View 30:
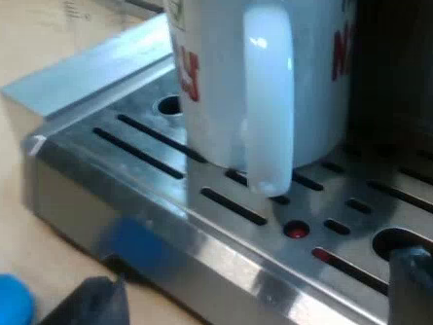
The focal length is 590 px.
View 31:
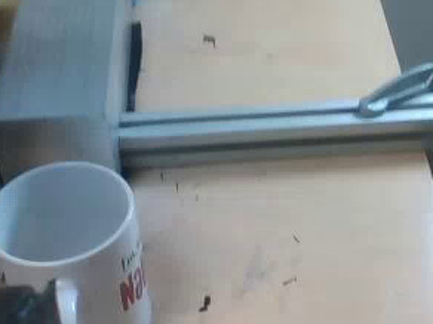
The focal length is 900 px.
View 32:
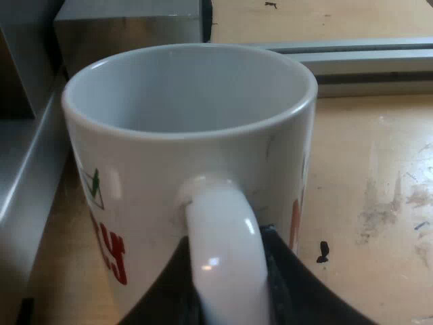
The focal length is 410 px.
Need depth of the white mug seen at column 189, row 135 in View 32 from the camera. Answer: 0.10 m.
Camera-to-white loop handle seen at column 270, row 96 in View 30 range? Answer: 0.20 m.
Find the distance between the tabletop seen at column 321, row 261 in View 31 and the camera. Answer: 0.59 m.
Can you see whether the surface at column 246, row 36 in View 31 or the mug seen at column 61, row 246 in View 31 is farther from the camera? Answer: The surface at column 246, row 36 in View 31.
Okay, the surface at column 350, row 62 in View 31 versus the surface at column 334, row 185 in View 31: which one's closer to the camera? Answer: The surface at column 334, row 185 in View 31.
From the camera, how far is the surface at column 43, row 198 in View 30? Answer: 0.31 m.
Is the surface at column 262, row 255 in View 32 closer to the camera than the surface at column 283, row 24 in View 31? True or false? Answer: True.
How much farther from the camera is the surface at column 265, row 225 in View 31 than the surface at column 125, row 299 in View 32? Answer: 0.47 m.
